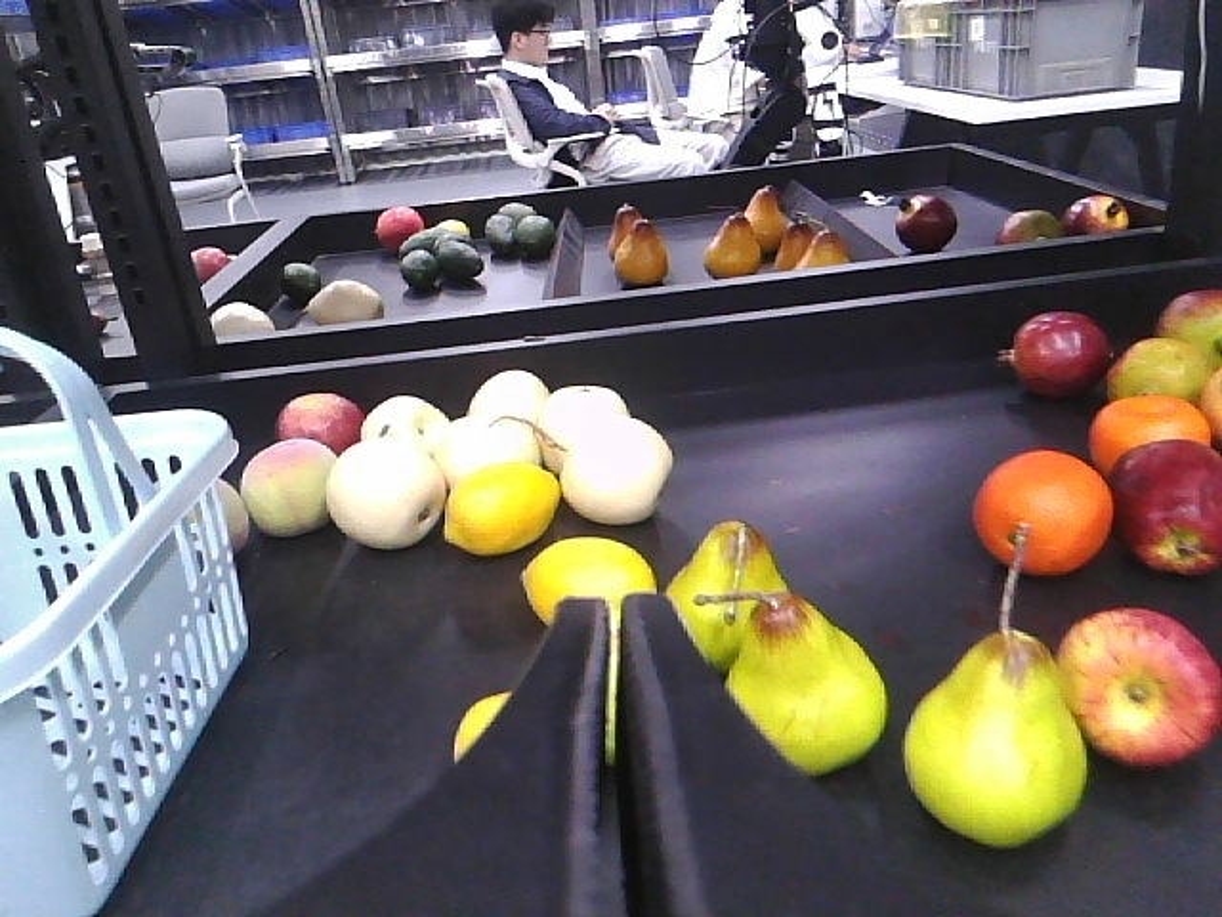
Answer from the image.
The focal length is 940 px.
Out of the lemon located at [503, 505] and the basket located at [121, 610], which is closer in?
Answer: The basket
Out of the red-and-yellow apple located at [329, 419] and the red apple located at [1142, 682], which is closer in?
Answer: The red apple
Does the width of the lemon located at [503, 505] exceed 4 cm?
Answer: Yep
